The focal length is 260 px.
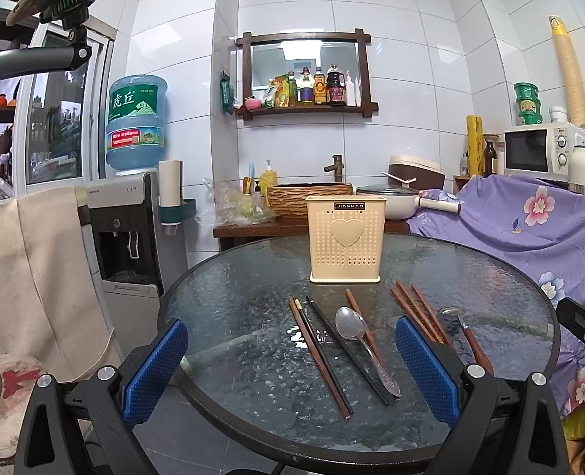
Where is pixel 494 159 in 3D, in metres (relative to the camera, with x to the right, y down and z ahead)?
(1.034, -0.407, 0.988)

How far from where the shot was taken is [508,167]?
0.92 m

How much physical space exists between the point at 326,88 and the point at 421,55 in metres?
0.72

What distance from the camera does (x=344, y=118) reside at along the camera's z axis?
52.09 inches

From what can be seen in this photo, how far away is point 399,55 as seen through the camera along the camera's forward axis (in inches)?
46.77

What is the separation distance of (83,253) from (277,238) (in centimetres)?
80.0

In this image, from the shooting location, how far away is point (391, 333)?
0.31m

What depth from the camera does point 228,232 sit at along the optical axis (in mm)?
1028

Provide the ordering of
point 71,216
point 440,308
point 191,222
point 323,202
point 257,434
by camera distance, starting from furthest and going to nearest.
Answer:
1. point 191,222
2. point 71,216
3. point 323,202
4. point 440,308
5. point 257,434

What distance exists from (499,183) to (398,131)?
2.124ft

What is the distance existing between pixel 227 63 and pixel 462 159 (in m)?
1.47

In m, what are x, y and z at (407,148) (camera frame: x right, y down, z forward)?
(0.664, -0.517, 1.337)

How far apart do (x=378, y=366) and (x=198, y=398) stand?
19.2 cm

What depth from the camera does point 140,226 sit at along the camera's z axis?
816 millimetres

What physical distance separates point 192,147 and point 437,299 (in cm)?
104.8

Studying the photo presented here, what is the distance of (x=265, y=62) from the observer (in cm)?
127.4

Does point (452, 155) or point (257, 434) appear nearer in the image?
point (257, 434)

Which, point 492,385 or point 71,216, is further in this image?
point 71,216

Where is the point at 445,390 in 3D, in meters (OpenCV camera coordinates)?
(0.049, 0.048, 0.061)

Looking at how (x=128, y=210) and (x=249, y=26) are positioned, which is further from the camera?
(x=249, y=26)

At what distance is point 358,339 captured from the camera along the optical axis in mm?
300

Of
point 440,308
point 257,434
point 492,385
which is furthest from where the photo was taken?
point 440,308

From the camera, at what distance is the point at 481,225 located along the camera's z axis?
0.81 m
